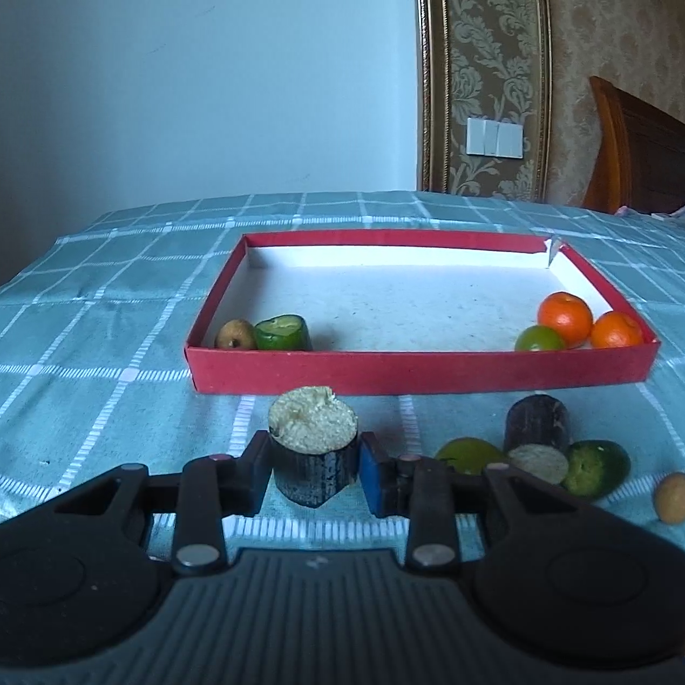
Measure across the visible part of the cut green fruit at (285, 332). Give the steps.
Physical size ≈ 3.1 cm
Endpoints: (254, 333), (308, 332)
Size in the image = √((308 - 254)² + (333 - 332)²) = 54 px
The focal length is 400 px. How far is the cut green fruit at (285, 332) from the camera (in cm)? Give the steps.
Distance from the camera = focal length · physical size / size in the image = 400 · 3.1 / 54 = 23.0 cm
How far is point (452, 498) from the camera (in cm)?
8.1
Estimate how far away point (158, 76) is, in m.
0.650
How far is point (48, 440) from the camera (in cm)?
19.6
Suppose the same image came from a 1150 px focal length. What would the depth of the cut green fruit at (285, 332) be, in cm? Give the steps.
Distance from the camera = focal length · physical size / size in the image = 1150 · 3.1 / 54 = 66.0 cm
